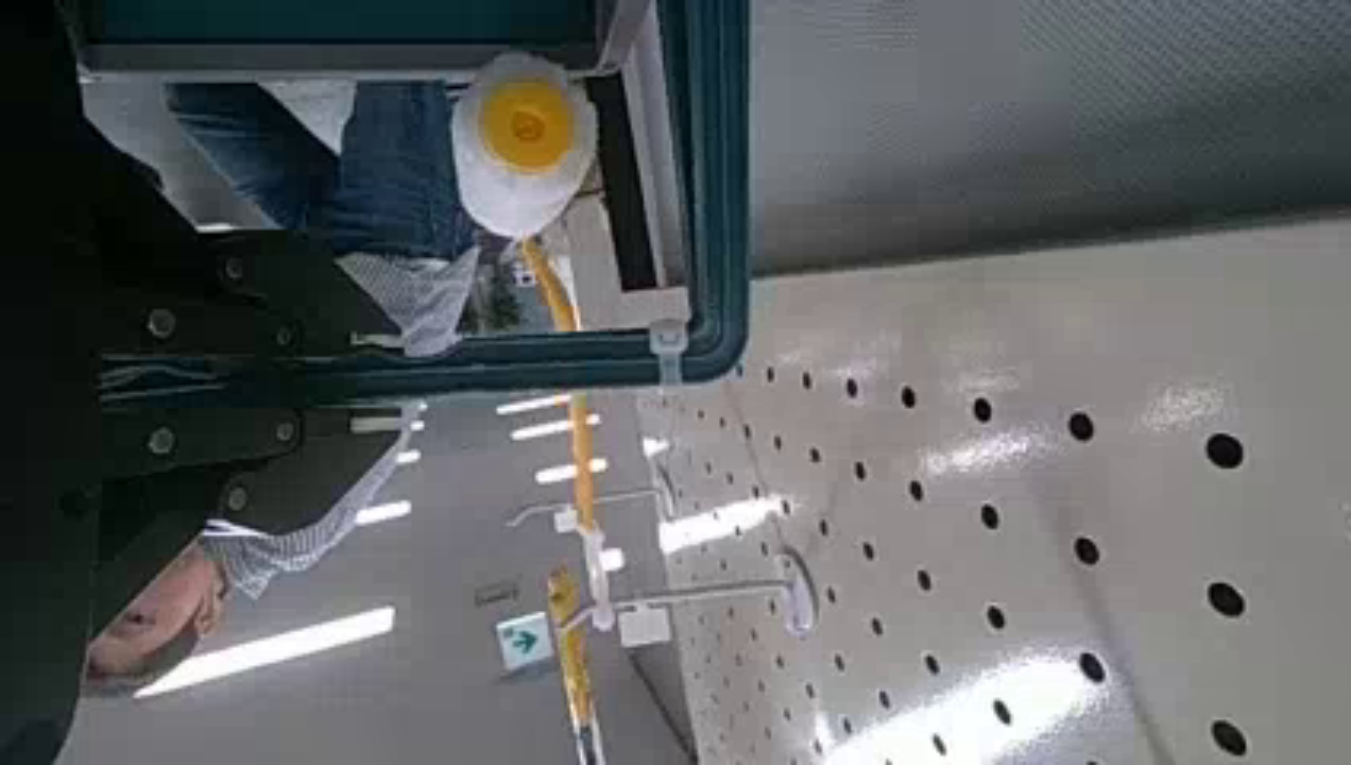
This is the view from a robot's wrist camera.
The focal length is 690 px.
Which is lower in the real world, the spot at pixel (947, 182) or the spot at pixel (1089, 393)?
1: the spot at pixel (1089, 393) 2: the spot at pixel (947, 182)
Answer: 2
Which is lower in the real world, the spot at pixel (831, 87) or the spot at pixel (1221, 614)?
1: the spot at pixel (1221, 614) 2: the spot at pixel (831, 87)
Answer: 2
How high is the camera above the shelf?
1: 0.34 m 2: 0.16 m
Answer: 2
